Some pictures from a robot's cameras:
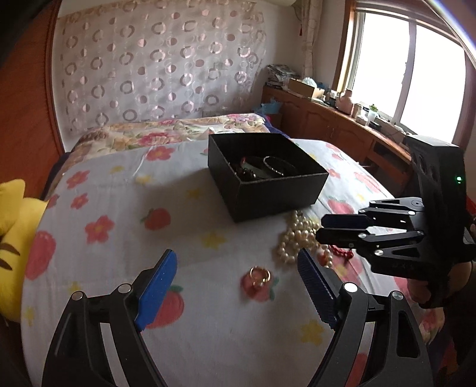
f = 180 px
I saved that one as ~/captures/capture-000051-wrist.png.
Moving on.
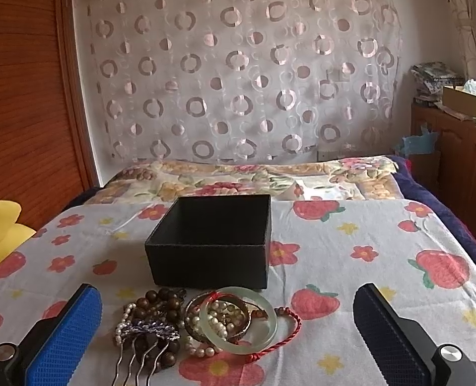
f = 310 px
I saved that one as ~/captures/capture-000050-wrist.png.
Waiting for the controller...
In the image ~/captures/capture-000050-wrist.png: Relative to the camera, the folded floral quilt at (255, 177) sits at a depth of 141.8 centimeters.
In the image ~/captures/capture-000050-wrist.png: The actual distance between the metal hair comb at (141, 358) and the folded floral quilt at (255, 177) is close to 121.8 centimeters.
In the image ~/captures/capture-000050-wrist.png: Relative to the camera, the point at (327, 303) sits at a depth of 28.7 centimeters.
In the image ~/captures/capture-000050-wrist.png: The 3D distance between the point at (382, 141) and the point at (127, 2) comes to 214.2 centimeters.
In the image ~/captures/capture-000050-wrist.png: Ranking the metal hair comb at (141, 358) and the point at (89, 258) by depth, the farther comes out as the point at (89, 258).
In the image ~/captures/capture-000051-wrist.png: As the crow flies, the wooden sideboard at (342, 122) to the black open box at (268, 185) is 143.7 centimeters.
